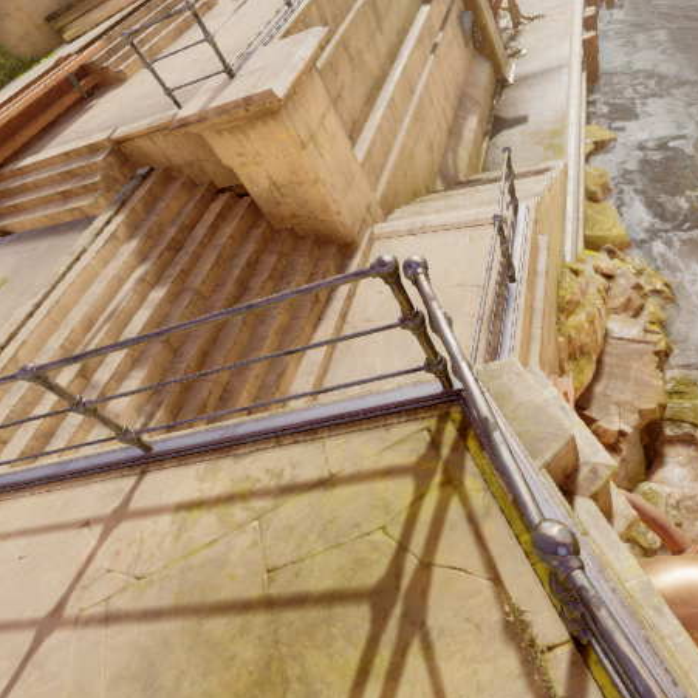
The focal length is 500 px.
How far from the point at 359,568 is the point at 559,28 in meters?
18.9

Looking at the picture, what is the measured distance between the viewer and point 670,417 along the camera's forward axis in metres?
8.29

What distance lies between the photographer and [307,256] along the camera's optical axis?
6.56 meters

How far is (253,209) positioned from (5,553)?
493 centimetres

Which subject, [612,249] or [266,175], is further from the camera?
[612,249]

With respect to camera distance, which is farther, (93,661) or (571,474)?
(93,661)

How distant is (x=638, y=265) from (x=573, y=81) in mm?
6340

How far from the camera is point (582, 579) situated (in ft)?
3.58

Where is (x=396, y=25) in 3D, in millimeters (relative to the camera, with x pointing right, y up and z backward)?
(1005, 6675, -9774)

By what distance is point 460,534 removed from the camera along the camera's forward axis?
2.25 metres

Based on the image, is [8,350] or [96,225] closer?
[8,350]

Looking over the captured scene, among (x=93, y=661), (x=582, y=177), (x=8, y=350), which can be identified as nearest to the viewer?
(x=93, y=661)

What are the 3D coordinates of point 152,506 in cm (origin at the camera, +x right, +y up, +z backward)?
(-119, -96, -316)

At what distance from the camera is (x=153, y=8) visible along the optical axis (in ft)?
33.4

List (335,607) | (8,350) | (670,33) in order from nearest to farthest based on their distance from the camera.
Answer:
(335,607) < (8,350) < (670,33)

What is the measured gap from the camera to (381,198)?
8218mm

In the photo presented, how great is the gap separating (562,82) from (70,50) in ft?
40.7

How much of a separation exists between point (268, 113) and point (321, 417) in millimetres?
3959

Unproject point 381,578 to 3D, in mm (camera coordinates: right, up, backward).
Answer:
(154, -1025, -2296)

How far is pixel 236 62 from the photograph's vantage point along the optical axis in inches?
242

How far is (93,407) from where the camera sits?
301 cm

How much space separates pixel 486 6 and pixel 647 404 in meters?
12.4

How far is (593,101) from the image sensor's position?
52.7 feet
